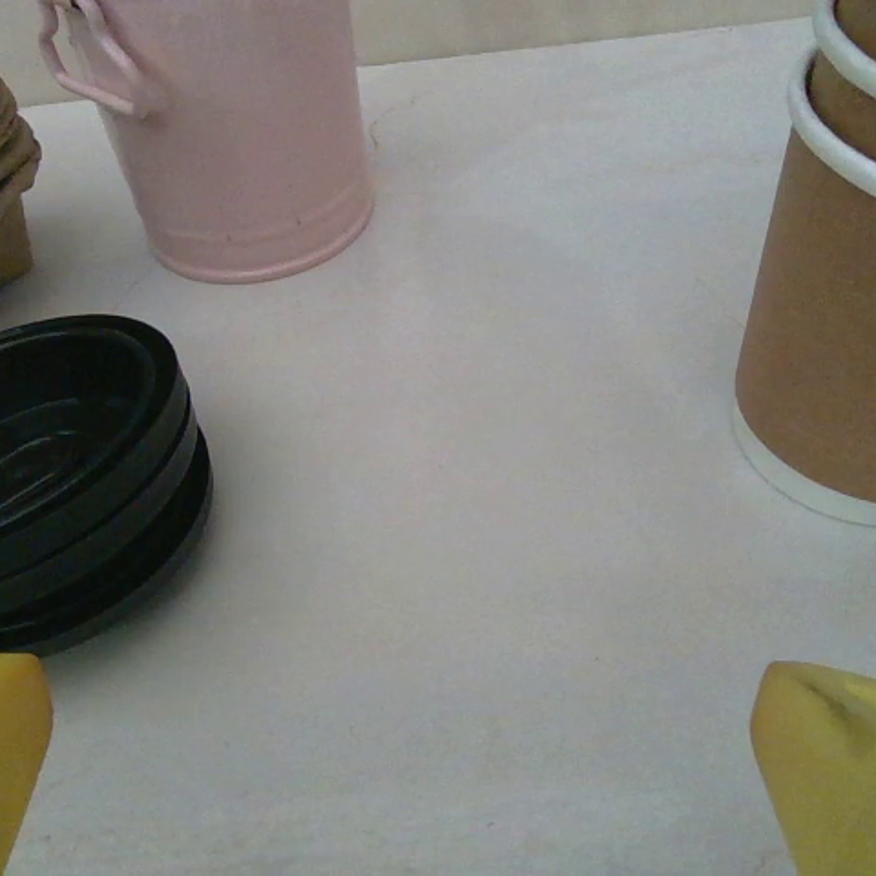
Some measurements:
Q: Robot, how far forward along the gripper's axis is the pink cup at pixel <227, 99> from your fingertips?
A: 6.5 inches or so.
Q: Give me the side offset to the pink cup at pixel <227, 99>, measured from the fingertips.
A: 2.0 inches left, approximately.
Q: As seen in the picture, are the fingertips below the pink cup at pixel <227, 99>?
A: Yes.
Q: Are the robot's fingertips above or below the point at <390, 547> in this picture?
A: In the picture, the robot's fingertips are below the point at <390, 547>.
